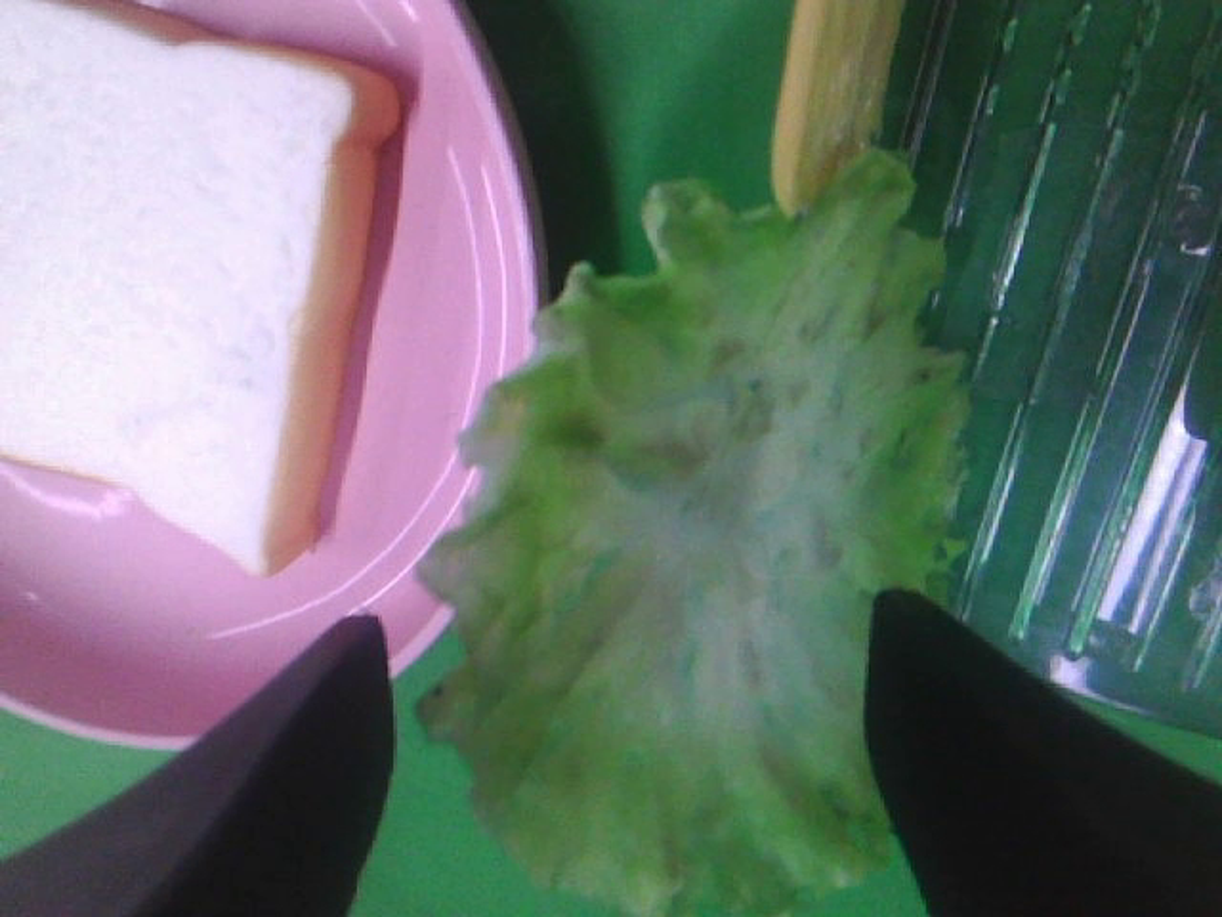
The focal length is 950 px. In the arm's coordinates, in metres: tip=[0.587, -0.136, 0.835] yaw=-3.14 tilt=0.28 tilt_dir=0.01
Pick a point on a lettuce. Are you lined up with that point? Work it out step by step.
Lettuce: at (707, 572)
Going straight down, the gripper lands at: (641, 609)
Error right in the image ~ 0.007 m
Error up in the image ~ 0.001 m
Image right, in the arm's axes = (cos(yaw), sin(yaw)) = (cos(-3.14), sin(-3.14)) = (-1.000, -0.002)
Image up, in the arm's axes = (-sin(yaw), cos(yaw)) = (0.002, -1.000)
Move = error right * image right + error up * image up = 0.007 * (-1.000, -0.002) + 0.001 * (0.002, -1.000) = (-0.007, -0.001) m
Target = tip + move = (0.587, -0.136) + (-0.007, -0.001) = (0.580, -0.137) m
Length of the move = sqrt((-0.007)**2 + (-0.001)**2) = 0.007 m
Lined up (within 0.02 m)? 0.007 < 0.02, so yes
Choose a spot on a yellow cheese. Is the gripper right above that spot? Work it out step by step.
Yellow cheese: at (831, 86)
Going straight down, the gripper lands at: (641, 609)
Error right in the image ~ 0.018 m
Error up in the image ~ 0.070 m
Image right, in the arm's axes = (cos(yaw), sin(yaw)) = (cos(-3.14), sin(-3.14)) = (-1.000, -0.002)
Image up, in the arm's axes = (-sin(yaw), cos(yaw)) = (0.002, -1.000)
Move = error right * image right + error up * image up = 0.018 * (-1.000, -0.002) + 0.070 * (0.002, -1.000) = (-0.018, -0.070) m
Target = tip + move = (0.587, -0.136) + (-0.018, -0.070) = (0.569, -0.206) m
Length of the move = sqrt((-0.018)**2 + (-0.070)**2) = 0.072 m
Lined up (within 0.02 m)? 0.072 >= 0.02, so no
